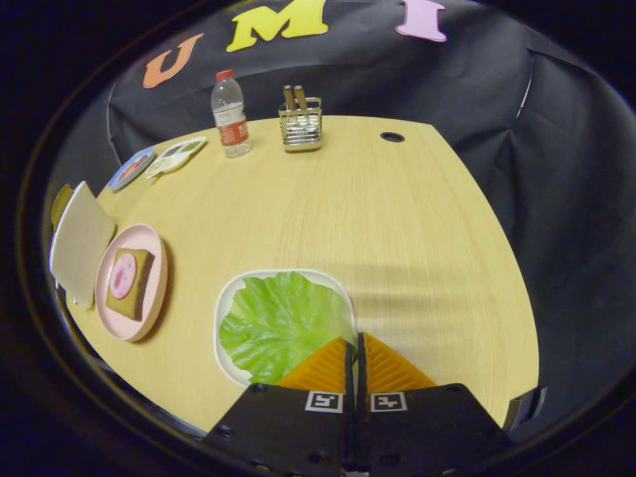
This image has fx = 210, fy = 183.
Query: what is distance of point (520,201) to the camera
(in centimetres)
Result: 47.2 cm.
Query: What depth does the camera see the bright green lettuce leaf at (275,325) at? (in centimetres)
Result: 16.7 cm.
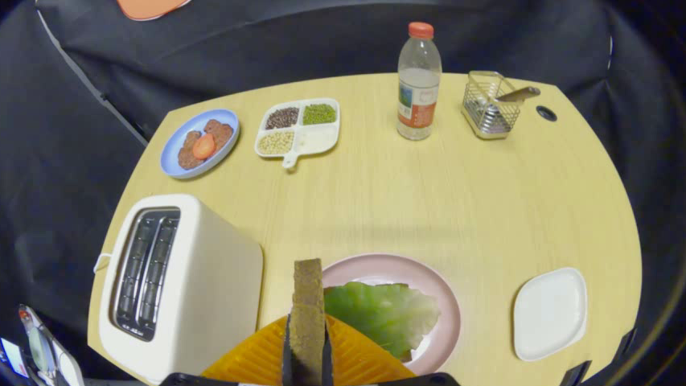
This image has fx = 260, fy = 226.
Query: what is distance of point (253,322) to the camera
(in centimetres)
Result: 26.9 cm.
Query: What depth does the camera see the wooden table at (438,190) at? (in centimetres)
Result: 37.7 cm.
